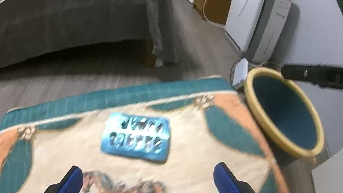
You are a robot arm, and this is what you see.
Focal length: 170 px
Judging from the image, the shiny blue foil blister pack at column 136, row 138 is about 4 inches long.
